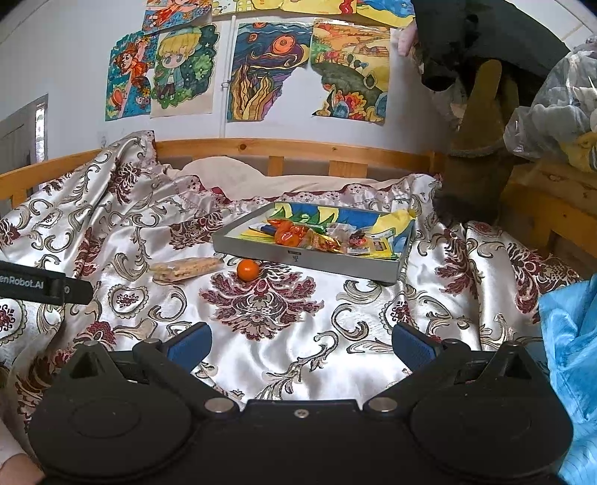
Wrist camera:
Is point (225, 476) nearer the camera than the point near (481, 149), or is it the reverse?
point (225, 476)
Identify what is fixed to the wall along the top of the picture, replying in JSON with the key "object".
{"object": "colourful pictures"}
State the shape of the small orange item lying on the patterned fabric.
Round, like a ball
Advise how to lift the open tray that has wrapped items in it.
Grip it firmly by its rim and keep it level so the wrapped items don't slide out.
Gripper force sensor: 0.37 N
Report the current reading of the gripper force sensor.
The gripper force sensor reads 0.37 N.
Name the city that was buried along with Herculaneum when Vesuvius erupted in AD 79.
Pompeii
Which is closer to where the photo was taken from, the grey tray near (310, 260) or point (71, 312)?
point (71, 312)
